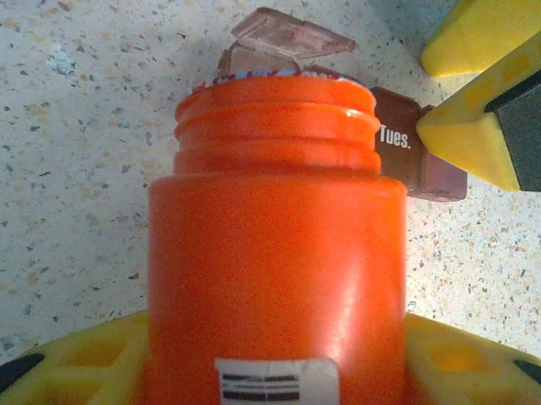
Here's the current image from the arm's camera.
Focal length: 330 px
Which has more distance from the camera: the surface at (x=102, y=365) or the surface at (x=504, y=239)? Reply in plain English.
Between the surface at (x=504, y=239) and the surface at (x=102, y=365), the object deeper in the scene is the surface at (x=504, y=239).
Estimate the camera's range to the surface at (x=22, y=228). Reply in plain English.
The distance from the camera to the surface at (x=22, y=228) is 10.2 centimeters.
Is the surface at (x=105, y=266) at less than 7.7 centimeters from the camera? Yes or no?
No.
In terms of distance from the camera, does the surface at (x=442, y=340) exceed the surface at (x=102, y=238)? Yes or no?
No.
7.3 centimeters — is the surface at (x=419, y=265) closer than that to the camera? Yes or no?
No.
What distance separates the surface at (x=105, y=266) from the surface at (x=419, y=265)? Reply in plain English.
The real-world distance between the surface at (x=105, y=266) and the surface at (x=419, y=265) is approximately 13.8 centimeters.
